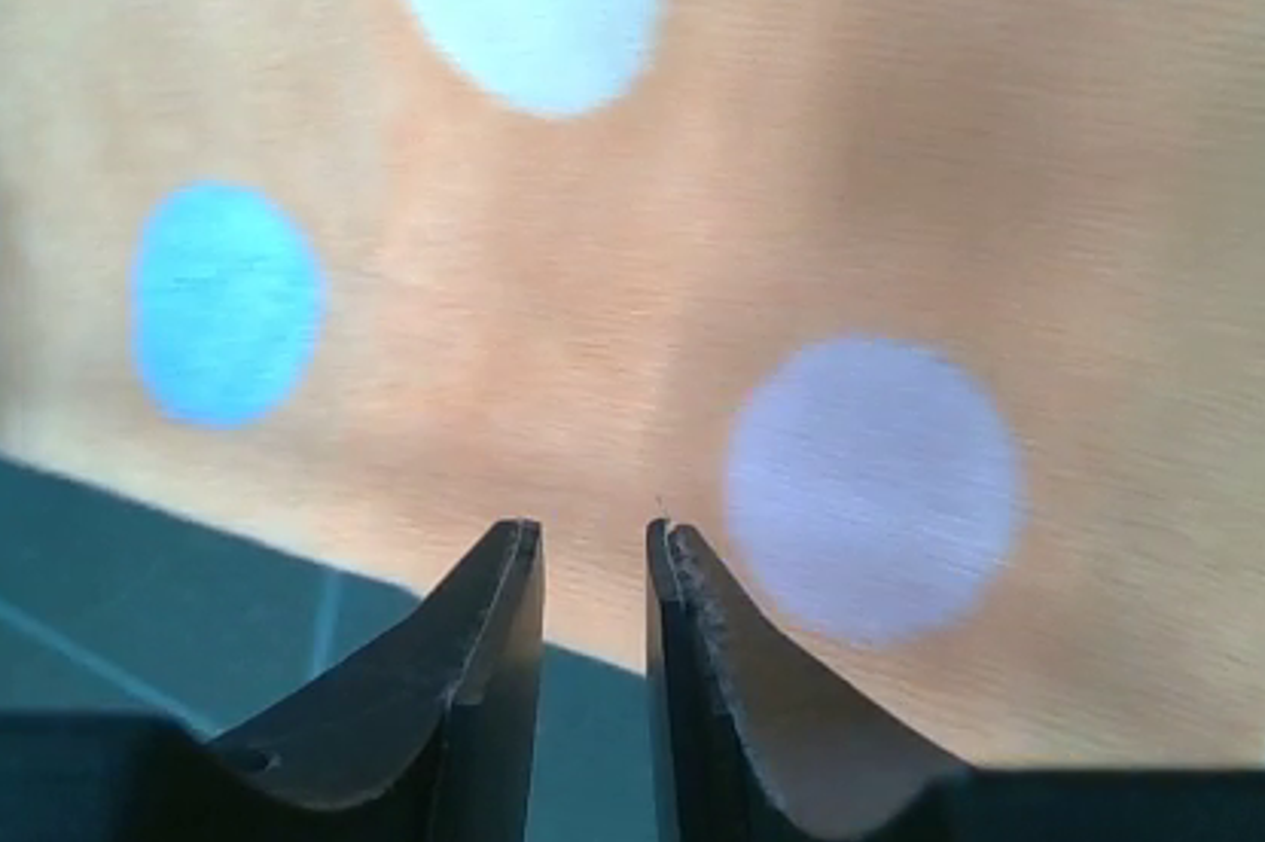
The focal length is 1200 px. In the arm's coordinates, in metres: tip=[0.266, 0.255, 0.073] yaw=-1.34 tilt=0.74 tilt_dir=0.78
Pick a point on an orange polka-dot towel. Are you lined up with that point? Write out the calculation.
Orange polka-dot towel: pixel (1028, 230)
Going straight down, the gripper lands at: (701, 469)
Gap right in the image ~ 0.045 m
Gap up in the image ~ 0.039 m
Image right, in the arm's axes = (cos(yaw), sin(yaw)) = (cos(-1.34), sin(-1.34)) = (0.229, -0.973)
Image up, in the arm's axes = (-sin(yaw), cos(yaw)) = (0.973, 0.229)
Move = gap right * image right + gap up * image up = 0.045 * (0.229, -0.973) + 0.039 * (0.973, 0.229) = (0.048, -0.035) m
Goal = tip + move = (0.266, 0.255) + (0.048, -0.035) = (0.314, 0.220) m
Length of the move = sqrt(0.048**2 + (-0.035)**2) = 0.059 m
Lined up (within 0.02 m)? 0.059 >= 0.02, so no
